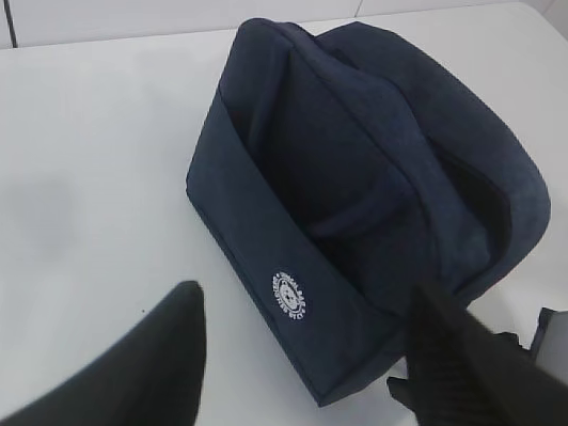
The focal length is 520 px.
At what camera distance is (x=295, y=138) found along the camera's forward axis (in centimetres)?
30.3

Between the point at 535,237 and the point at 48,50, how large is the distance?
1.503 feet

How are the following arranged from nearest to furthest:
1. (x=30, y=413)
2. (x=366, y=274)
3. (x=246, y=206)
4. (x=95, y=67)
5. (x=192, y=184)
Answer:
(x=30, y=413)
(x=366, y=274)
(x=246, y=206)
(x=192, y=184)
(x=95, y=67)

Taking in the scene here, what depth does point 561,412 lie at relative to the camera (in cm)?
7.0

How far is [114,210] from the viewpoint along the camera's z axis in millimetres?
433

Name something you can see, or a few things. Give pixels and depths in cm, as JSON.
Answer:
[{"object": "table", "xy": [74, 154], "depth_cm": 45.2}]

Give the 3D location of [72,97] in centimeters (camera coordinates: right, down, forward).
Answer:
(-19.5, -10.6, 48.5)

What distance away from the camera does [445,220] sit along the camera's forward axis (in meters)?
0.258

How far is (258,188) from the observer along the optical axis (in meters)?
0.328

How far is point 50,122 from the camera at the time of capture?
1.525ft

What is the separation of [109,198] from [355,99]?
253 mm

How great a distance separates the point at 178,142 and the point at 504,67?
0.461 metres

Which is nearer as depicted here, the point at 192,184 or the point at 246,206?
the point at 246,206

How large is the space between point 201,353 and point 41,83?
1.467 feet

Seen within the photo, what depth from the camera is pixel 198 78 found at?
0.539m

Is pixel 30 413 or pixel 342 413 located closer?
pixel 30 413

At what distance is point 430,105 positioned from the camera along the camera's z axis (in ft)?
1.041

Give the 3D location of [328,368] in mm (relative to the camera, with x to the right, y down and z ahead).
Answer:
(29, 102, 353)
